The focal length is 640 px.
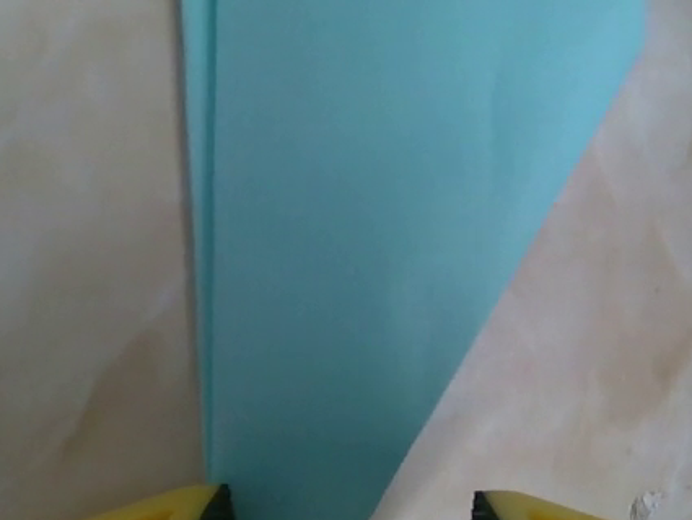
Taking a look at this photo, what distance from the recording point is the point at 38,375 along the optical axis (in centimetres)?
8.5

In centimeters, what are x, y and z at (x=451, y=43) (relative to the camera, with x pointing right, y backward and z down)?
(1.7, -10.7, -3.6)

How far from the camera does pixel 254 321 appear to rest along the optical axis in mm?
95

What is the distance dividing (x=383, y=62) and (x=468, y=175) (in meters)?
0.02

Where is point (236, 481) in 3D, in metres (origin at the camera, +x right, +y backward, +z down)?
(-0.016, -0.094, 0.033)

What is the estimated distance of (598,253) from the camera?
0.413ft

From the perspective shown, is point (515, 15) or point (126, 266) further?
point (515, 15)

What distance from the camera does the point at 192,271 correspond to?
94 millimetres

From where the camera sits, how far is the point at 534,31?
4.50 inches

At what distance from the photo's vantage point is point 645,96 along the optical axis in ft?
0.42

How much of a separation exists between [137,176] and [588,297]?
8.6cm

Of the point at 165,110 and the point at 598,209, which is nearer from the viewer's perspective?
the point at 165,110

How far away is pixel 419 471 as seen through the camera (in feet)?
0.36

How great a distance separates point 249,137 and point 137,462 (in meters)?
0.05

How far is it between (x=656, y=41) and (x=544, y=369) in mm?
70

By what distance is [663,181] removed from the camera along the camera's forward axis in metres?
0.13

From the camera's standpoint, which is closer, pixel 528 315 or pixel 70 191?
pixel 70 191

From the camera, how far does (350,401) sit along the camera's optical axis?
10.2cm

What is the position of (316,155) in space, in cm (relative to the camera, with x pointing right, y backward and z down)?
(-0.4, -9.8, -1.6)

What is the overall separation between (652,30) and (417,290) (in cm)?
7.5

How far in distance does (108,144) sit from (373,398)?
0.06m
